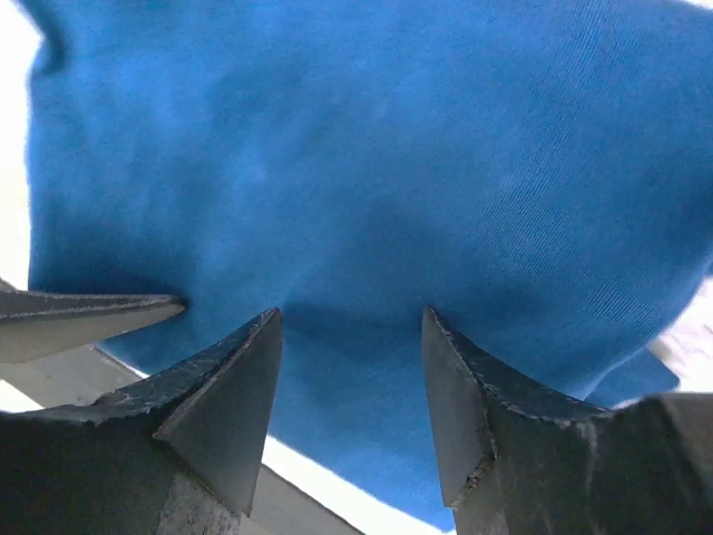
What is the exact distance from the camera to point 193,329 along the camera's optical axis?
179mm

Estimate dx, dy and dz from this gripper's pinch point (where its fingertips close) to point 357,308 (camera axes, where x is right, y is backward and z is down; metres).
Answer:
(0.002, -0.004, -0.003)

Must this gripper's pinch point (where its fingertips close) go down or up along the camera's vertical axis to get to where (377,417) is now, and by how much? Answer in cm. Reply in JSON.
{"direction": "down", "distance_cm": 4.1}

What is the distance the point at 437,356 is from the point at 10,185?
0.25 meters

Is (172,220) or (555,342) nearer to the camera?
(555,342)

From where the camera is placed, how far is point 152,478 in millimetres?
62

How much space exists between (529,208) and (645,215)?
0.098ft

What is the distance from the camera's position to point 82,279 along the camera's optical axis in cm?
18.3

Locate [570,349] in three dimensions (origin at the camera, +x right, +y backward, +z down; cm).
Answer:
(6.3, -13.4, 2.6)

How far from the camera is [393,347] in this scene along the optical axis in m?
0.16

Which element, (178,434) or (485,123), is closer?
(178,434)

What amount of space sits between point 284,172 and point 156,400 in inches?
3.58

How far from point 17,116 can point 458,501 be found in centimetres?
25.0

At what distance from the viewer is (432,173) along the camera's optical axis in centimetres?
13.1

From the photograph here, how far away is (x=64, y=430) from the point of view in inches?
1.74

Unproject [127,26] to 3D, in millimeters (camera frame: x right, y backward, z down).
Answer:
(-78, -141, -78)

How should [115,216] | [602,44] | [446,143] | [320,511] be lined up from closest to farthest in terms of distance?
[602,44], [446,143], [115,216], [320,511]

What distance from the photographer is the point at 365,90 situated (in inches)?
5.01

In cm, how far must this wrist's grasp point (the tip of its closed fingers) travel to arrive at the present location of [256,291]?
3.9

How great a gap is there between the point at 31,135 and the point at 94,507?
17.3 cm

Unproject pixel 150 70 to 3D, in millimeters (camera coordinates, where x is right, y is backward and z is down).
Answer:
(-73, -147, -66)

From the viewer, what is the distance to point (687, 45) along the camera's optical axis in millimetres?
100

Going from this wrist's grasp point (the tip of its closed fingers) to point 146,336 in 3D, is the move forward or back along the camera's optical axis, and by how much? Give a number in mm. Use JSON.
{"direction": "forward", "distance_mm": 38}

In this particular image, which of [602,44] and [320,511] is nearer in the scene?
[602,44]

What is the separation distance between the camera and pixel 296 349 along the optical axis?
0.556ft

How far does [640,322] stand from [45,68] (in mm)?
218

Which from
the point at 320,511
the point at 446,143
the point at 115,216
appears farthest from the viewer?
the point at 320,511
